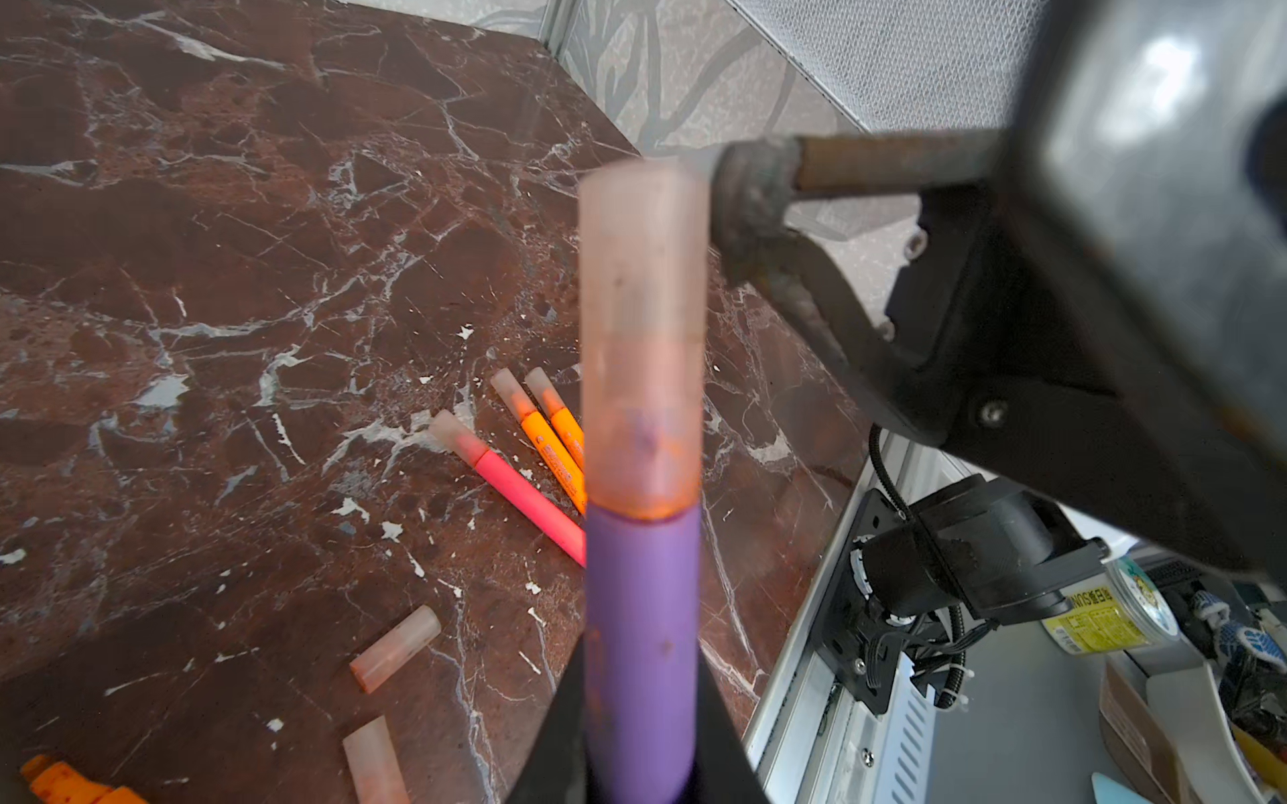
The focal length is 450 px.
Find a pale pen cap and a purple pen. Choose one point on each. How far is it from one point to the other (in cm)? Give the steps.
Pale pen cap: at (641, 333), depth ≈ 4.8 cm
Purple pen: at (641, 627), depth ≈ 5.2 cm
Difference in the image plane ≈ 3.1 cm
Depth difference = 5.2 − 4.8 = 0.4 cm
Distance = √(difference in the image plane² + depth difference²) = √(3.1² + 0.4²) = 3.1 cm
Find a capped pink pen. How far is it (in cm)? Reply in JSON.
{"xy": [515, 488], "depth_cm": 27.3}
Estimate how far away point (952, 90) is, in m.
0.438
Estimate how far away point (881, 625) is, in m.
0.363
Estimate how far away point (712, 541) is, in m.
0.342
